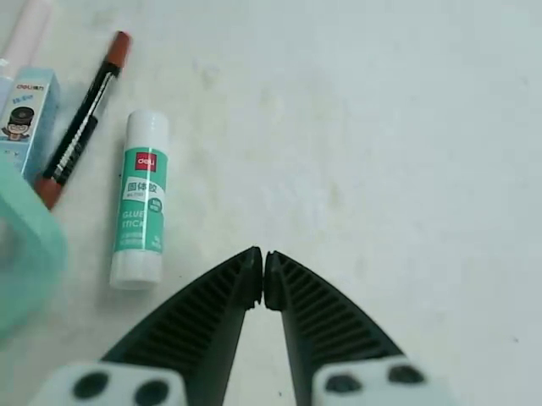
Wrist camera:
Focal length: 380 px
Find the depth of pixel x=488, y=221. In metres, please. 0.221
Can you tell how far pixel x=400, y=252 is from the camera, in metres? 0.201
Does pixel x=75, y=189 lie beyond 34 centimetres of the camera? no
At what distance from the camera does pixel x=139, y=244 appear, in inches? 6.3
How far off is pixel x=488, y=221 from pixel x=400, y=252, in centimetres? 6.2
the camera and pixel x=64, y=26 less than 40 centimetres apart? yes
